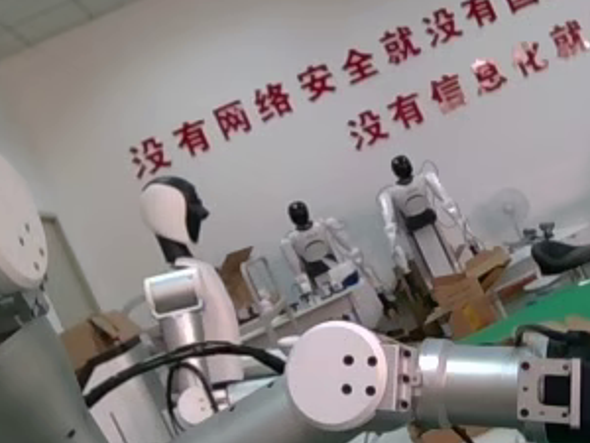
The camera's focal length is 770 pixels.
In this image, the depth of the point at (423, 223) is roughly 5665 mm.
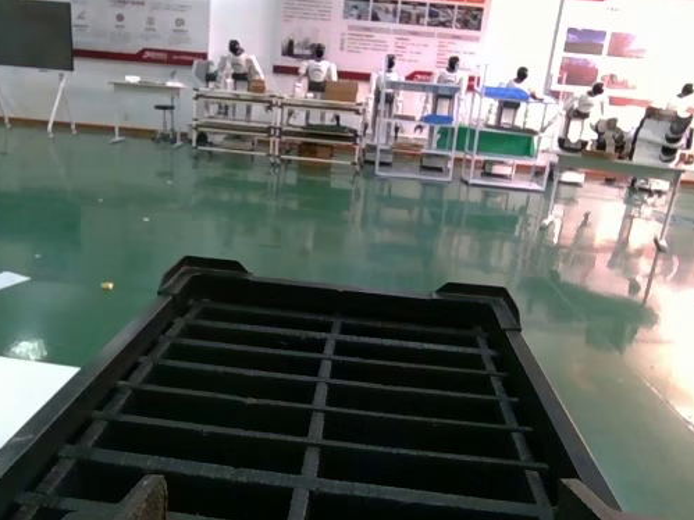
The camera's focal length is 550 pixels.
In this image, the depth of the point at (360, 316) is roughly 546 mm.
